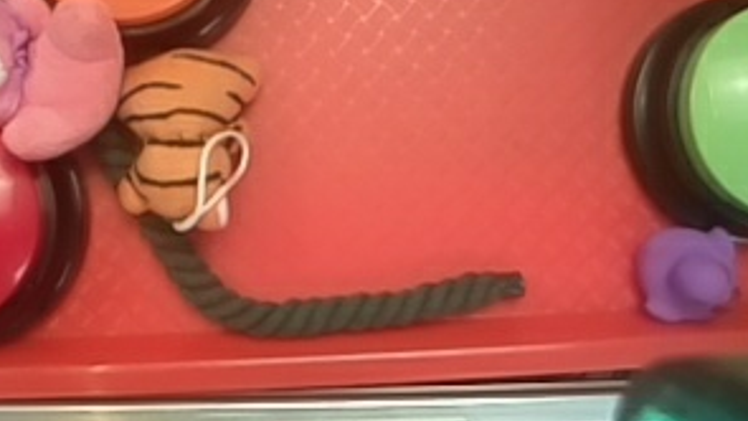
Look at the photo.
Which way should the pink plush pig be pushed to move it toward the nearest side edge of the photo, left or right?
(1) left
(2) right
Answer: 1
Reading the scene right to left like a line of text, which comes first, the striped tiger toy or the pink plush pig?
(1) the striped tiger toy
(2) the pink plush pig
Answer: 1
Working right-to-left across the frame, which of the purple duck and the striped tiger toy gets handled last, the purple duck or the striped tiger toy?
(1) the striped tiger toy
(2) the purple duck
Answer: 1
